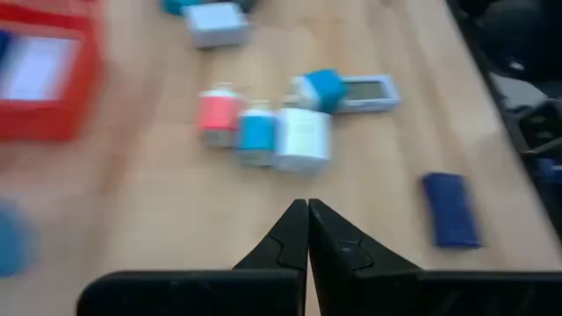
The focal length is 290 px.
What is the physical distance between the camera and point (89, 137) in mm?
208

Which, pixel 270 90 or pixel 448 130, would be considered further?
pixel 448 130

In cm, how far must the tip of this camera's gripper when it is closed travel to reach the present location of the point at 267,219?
10.4

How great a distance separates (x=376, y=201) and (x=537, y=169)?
188 millimetres

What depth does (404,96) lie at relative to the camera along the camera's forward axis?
304 mm

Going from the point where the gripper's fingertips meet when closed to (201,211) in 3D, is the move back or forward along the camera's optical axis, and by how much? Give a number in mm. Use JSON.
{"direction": "forward", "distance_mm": 92}

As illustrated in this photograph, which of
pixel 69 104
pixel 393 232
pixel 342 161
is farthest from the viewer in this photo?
pixel 342 161

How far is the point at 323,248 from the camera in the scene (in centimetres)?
8.1

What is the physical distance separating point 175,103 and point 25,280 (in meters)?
0.151

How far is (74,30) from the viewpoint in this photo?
22.3cm

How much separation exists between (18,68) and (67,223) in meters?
0.120

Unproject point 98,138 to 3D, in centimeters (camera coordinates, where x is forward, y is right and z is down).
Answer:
(21.0, -13.7, -1.7)

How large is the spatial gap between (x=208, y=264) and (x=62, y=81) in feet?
0.510

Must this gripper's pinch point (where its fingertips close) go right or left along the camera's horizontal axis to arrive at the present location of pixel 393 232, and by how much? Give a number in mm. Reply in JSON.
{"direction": "right", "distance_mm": 78}

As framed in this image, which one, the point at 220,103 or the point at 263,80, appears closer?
the point at 220,103

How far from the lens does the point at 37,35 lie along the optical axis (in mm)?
220

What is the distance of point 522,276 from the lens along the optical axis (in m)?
0.036

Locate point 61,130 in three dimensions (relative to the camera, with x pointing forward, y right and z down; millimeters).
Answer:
(194, -153, -21)

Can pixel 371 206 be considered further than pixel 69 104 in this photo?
Yes

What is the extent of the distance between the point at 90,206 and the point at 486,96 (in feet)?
1.350

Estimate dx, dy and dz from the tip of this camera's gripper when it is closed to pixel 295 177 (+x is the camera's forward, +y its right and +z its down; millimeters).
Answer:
(120, -1, -5)

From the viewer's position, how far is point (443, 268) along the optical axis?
220mm

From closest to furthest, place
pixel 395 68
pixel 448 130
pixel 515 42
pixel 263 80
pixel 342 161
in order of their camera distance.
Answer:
1. pixel 342 161
2. pixel 263 80
3. pixel 448 130
4. pixel 395 68
5. pixel 515 42

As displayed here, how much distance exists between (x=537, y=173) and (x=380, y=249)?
31.8cm

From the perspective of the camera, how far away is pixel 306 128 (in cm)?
22.0

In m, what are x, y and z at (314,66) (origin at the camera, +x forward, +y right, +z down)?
(0.296, 0.033, -0.098)

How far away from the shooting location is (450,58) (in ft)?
1.172
